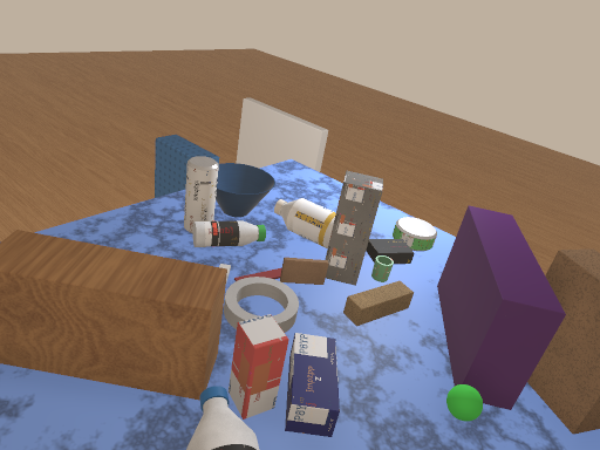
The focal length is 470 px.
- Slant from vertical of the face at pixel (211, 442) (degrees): 66
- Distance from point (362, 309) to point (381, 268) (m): 0.134
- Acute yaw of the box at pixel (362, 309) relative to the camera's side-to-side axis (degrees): 33
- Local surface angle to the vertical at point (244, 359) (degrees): 0
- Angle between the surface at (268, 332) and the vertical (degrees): 90
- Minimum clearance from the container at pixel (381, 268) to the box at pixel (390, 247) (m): 0.023
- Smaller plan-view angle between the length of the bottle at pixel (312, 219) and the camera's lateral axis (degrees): 33
